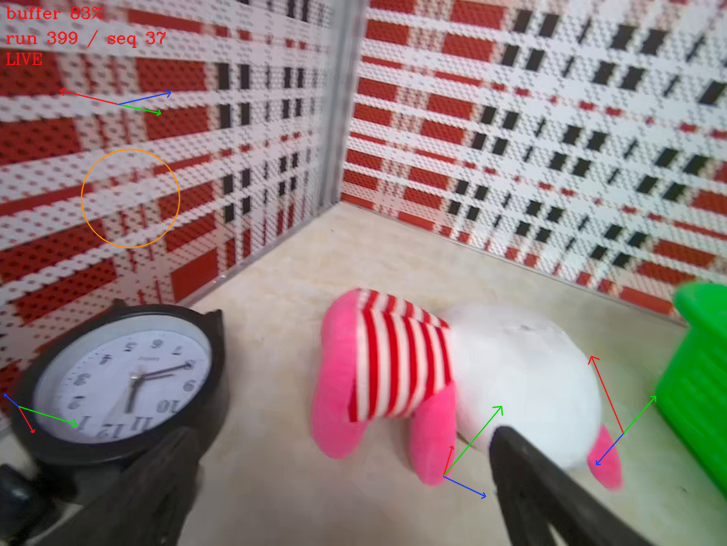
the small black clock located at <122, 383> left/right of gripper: left
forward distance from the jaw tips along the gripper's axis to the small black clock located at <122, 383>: 73 mm
